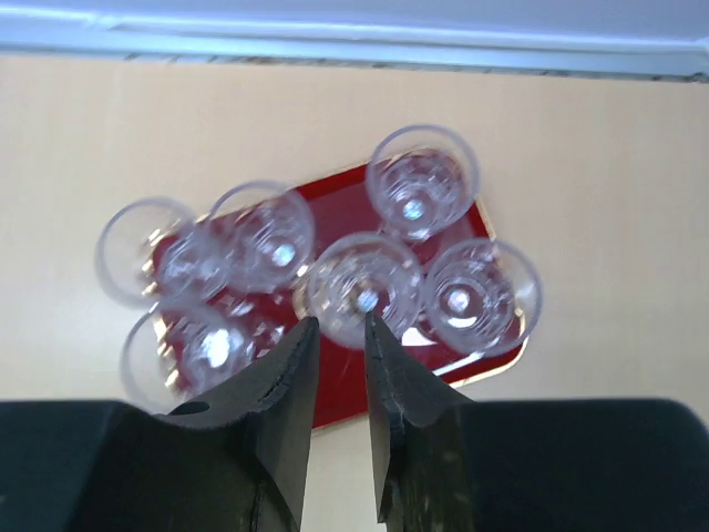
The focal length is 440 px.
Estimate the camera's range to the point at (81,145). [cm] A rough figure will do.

34 cm

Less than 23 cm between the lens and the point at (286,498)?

yes

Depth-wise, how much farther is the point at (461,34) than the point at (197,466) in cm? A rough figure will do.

29 cm

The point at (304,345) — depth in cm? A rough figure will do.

12 cm

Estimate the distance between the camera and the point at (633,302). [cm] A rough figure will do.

30 cm

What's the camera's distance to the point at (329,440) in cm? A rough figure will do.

30 cm

